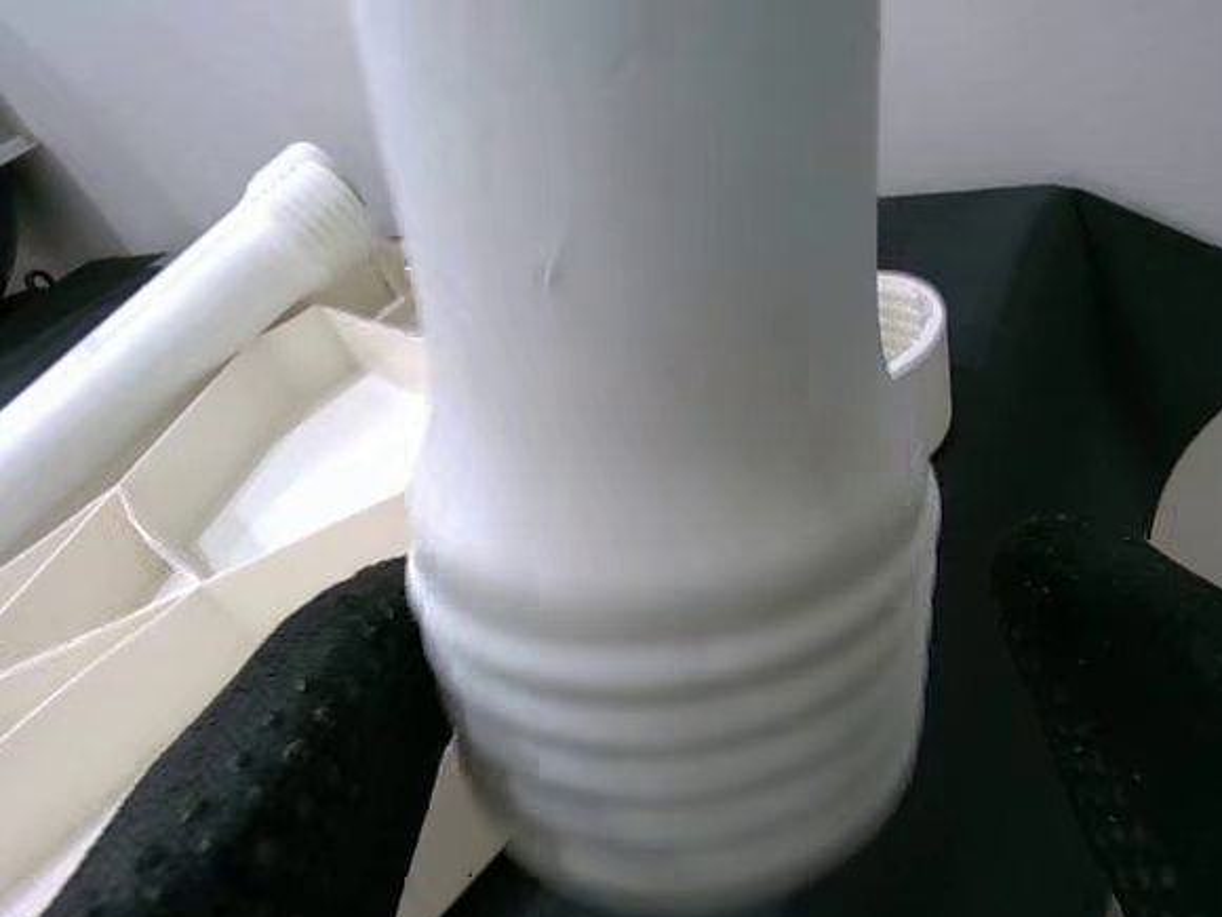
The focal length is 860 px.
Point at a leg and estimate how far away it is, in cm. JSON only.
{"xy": [675, 673], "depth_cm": 6.6}
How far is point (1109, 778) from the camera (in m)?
0.076
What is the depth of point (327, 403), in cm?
36.8
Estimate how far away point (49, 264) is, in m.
0.841
